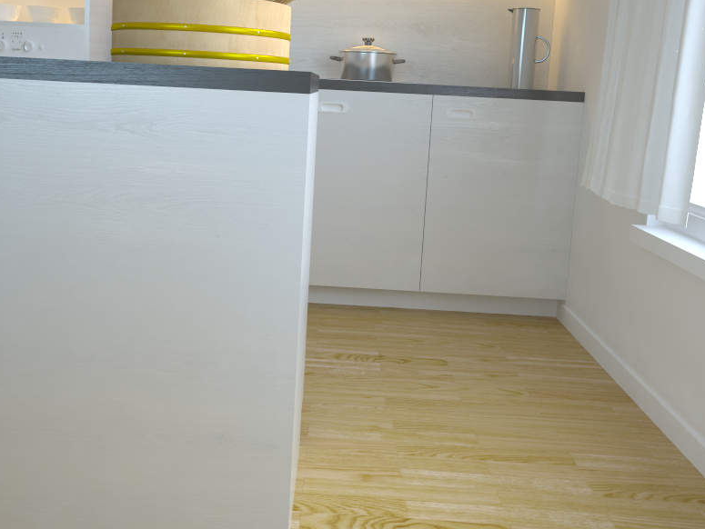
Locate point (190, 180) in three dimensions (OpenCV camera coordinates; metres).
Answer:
(-0.30, -0.15, 1.46)

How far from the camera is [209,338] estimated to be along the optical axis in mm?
1527

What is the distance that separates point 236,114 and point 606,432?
150 centimetres

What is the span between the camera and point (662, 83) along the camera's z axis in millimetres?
2192

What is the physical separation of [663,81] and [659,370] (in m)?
0.84

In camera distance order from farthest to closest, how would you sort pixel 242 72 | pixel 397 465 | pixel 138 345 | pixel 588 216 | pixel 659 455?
pixel 588 216
pixel 659 455
pixel 397 465
pixel 138 345
pixel 242 72

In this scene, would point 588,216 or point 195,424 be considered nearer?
point 195,424

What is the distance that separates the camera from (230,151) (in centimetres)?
145

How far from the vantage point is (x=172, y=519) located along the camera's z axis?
63.2 inches

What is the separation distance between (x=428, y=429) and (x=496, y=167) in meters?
1.35

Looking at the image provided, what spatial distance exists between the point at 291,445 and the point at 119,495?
35cm

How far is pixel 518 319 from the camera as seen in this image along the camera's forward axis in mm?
3426

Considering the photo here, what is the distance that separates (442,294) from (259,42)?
2084 mm

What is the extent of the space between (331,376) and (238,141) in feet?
4.35

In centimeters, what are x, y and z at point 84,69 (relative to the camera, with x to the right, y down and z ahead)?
(-49, -35, 141)

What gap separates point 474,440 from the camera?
7.35ft

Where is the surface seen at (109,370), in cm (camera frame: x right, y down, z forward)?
(-46, 20, 154)

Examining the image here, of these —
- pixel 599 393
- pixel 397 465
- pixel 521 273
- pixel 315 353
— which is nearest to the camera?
pixel 397 465

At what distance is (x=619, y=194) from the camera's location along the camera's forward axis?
2414mm

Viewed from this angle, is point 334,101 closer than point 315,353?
No

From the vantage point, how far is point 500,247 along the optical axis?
131 inches

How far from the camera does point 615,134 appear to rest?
7.93ft

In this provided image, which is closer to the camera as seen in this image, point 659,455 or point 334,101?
point 659,455
